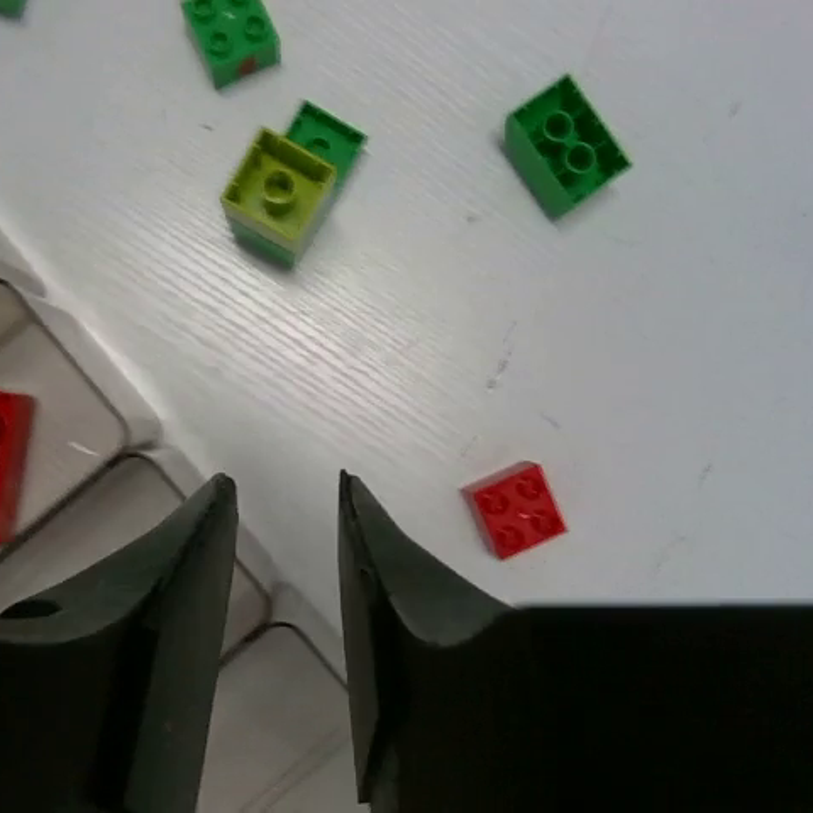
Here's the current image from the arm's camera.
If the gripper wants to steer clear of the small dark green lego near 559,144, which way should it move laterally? Left.
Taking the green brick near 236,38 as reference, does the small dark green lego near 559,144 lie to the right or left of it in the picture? Right.
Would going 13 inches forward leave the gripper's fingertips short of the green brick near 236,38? No.
